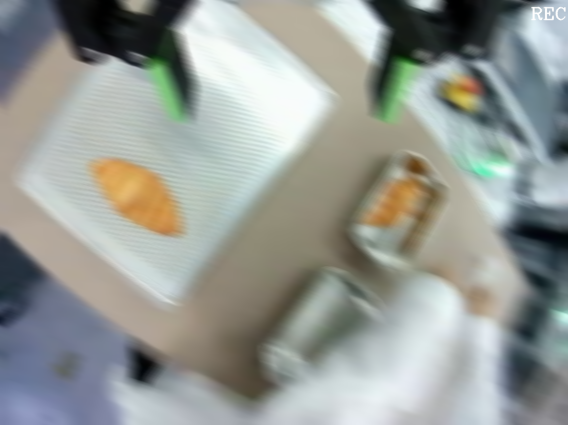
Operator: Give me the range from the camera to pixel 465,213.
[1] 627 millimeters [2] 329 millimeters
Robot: [1] 627 millimeters
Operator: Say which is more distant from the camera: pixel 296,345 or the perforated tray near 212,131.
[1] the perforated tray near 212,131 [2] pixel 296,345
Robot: [2] pixel 296,345
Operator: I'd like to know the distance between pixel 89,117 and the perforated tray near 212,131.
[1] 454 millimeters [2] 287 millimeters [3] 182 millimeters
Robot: [3] 182 millimeters
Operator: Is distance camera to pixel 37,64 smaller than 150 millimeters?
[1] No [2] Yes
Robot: [1] No
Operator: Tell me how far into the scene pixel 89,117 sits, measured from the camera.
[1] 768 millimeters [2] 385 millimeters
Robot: [2] 385 millimeters
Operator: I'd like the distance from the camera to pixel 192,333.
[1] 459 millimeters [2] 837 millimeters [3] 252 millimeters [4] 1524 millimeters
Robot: [1] 459 millimeters
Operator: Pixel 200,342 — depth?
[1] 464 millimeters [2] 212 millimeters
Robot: [1] 464 millimeters
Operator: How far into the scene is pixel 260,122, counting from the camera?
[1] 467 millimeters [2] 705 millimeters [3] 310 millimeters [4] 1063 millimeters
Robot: [1] 467 millimeters
